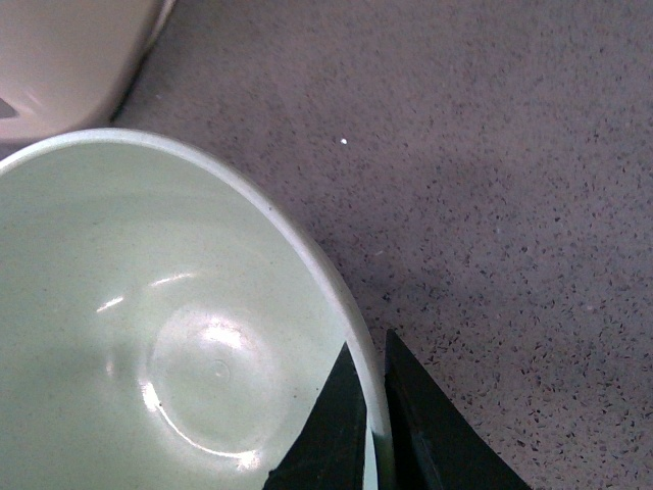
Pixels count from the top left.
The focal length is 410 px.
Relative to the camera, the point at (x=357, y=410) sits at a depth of 7 cm.
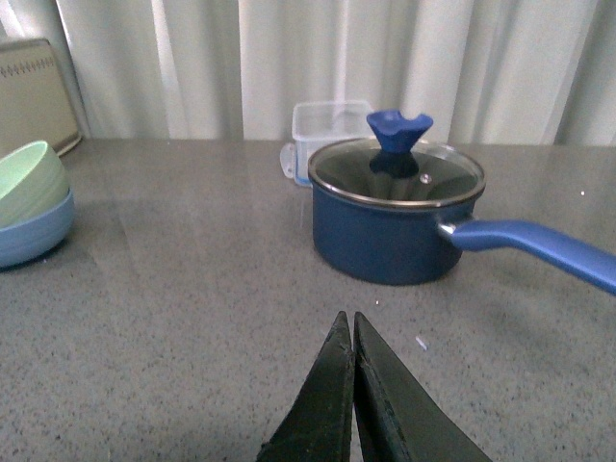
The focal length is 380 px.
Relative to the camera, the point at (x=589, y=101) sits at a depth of 69 cm.
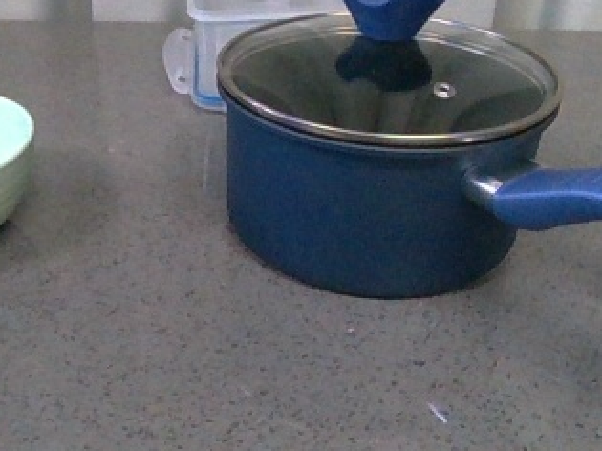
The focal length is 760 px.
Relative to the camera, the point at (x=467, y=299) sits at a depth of 37 cm.
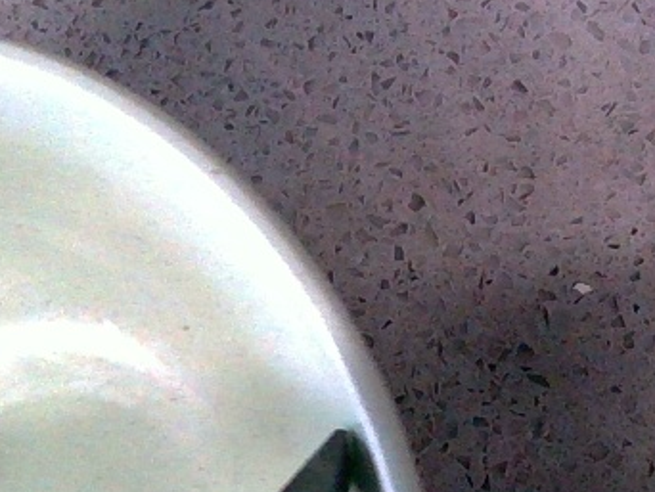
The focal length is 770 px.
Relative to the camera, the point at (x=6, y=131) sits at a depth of 11 cm.
